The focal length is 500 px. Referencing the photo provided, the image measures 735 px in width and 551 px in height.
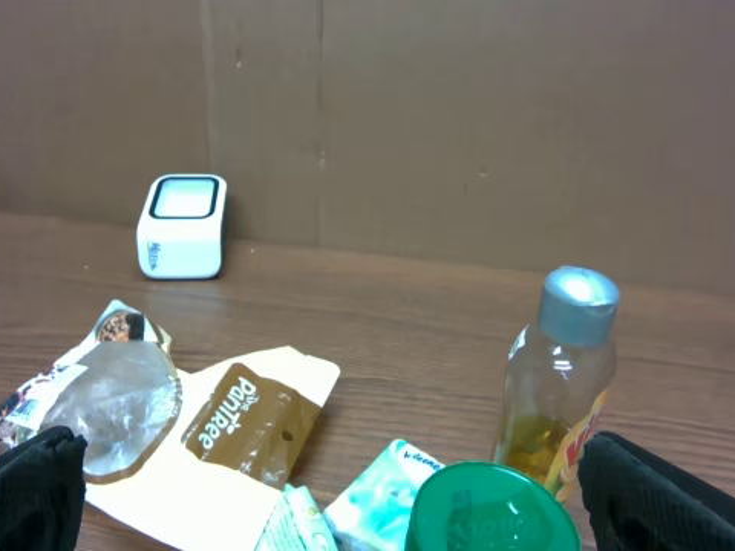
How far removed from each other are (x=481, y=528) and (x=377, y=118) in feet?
1.546

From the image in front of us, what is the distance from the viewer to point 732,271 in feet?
1.899

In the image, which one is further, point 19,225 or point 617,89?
point 19,225

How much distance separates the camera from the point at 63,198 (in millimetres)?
697

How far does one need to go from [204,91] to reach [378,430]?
0.463 m

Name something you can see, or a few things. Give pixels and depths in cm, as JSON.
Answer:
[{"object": "jar", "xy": [495, 510], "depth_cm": 20.5}, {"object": "brown cardboard wall", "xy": [473, 106], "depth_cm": 55.3}]

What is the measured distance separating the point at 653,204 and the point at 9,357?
2.156ft

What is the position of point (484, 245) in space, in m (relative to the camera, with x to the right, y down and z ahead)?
(0.143, -0.037, 0.616)

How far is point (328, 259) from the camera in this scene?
0.617 metres

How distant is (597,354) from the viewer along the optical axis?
223mm

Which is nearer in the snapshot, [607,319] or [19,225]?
[607,319]

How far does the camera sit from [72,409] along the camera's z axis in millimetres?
295

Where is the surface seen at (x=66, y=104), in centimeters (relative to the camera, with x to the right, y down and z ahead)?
(-40.0, -22.7, 63.6)

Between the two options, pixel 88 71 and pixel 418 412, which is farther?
pixel 88 71

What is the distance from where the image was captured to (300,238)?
655 mm

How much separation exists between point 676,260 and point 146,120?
0.668 m

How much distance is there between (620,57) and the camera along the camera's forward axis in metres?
0.511

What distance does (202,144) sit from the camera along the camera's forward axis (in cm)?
62.5
